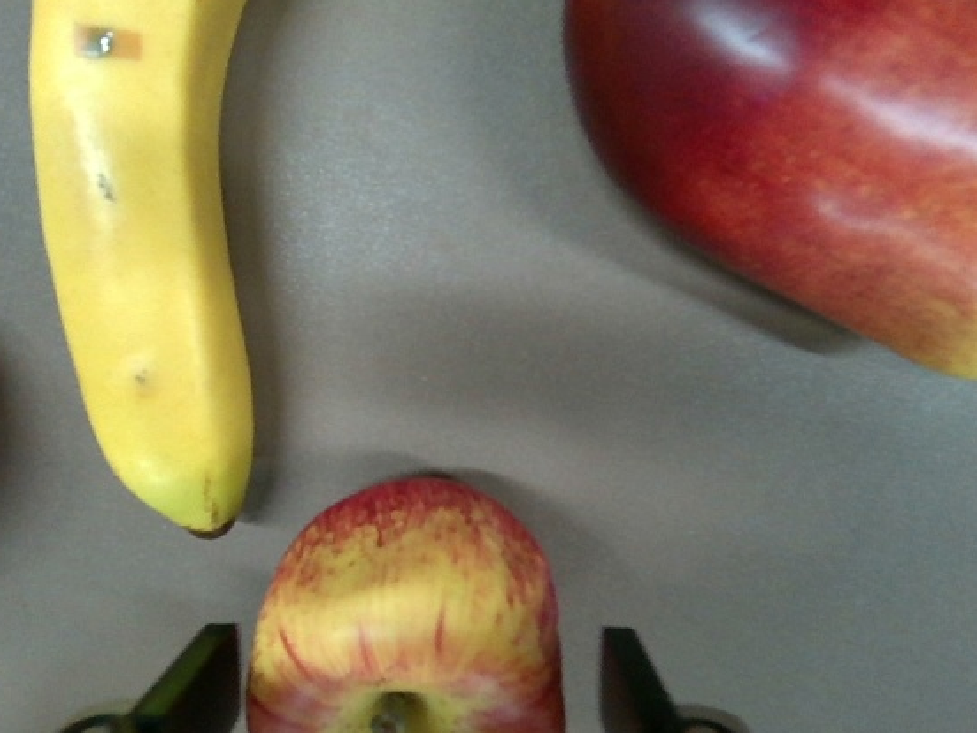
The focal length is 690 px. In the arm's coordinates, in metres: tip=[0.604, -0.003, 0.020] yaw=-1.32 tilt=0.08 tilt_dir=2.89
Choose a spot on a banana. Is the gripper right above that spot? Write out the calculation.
Banana: at (138, 246)
Going straight down, the gripper lands at: (419, 670)
Gap right in the picture ≈ -0.053 m
Gap up in the picture ≈ 0.100 m
Picture right, in the arm's axes = (cos(yaw), sin(yaw)) = (cos(-1.32), sin(-1.32)) = (0.248, -0.969)
Picture up, in the arm's axes = (-sin(yaw), cos(yaw)) = (0.969, 0.248)
Move = gap right · picture right + gap up · picture up = -0.053 · (0.248, -0.969) + 0.100 · (0.969, 0.248) = (0.084, 0.076) m
Target = tip + move = (0.604, -0.003) + (0.084, 0.076) = (0.688, 0.073) m
Distance to move = √(0.084² + 0.076²) = 0.113 m
Lined up (within 0.02 m)? 0.113 ≥ 0.02, so no
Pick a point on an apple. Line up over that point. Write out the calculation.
Apple: at (404, 654)
Going straight down, the gripper lands at: (419, 670)
Gap right in the picture ≈ 0.002 m
Gap up in the picture ≈ 0.026 m
Picture right, in the arm's axes = (cos(yaw), sin(yaw)) = (cos(-1.32), sin(-1.32)) = (0.248, -0.969)
Picture up, in the arm's axes = (-sin(yaw), cos(yaw)) = (0.969, 0.248)
Move = gap right · picture right + gap up · picture up = 0.002 · (0.248, -0.969) + 0.026 · (0.969, 0.248) = (0.026, 0.005) m
Target = tip + move = (0.604, -0.003) + (0.026, 0.005) = (0.630, 0.002) m
Distance to move = √(0.026² + 0.005²) = 0.026 m
Lined up before moving (within 0.02 m)? 0.026 ≥ 0.02, so no
